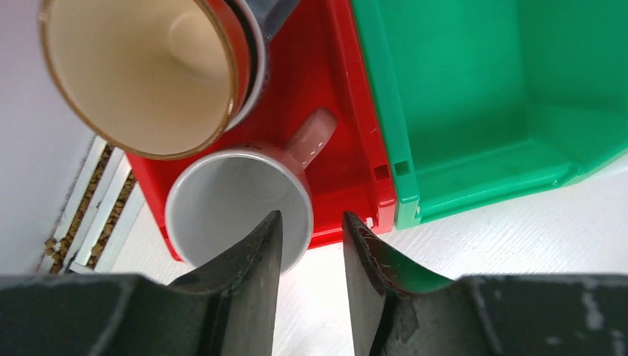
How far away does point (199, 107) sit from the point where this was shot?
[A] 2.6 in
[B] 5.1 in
B
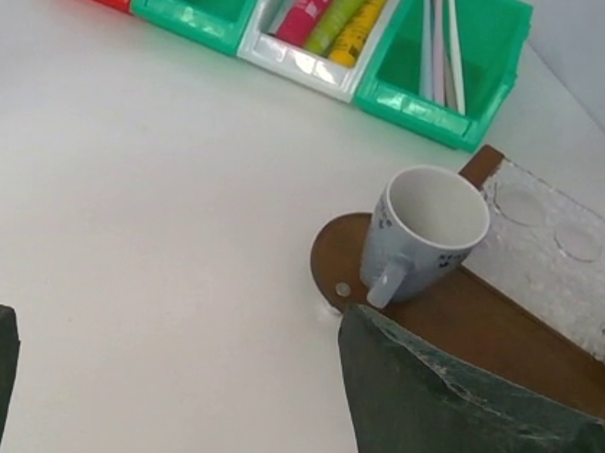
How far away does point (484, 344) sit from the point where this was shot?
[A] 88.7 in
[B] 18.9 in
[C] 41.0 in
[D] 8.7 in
B
